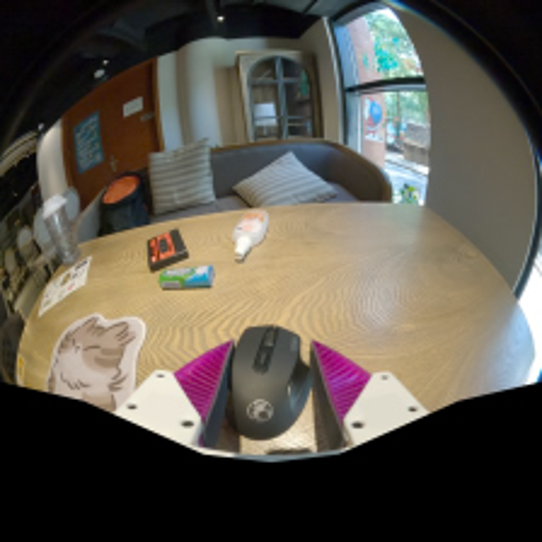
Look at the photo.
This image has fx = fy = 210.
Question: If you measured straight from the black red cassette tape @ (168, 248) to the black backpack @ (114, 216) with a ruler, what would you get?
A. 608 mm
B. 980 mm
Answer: B. 980 mm

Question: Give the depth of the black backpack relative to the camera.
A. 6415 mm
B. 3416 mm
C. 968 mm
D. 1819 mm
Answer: C. 968 mm

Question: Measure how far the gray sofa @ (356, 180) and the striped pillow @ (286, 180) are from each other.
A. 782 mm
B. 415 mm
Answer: B. 415 mm

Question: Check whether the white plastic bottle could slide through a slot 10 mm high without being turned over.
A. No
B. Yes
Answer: A. No

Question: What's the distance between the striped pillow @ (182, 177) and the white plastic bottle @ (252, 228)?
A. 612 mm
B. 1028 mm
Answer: B. 1028 mm

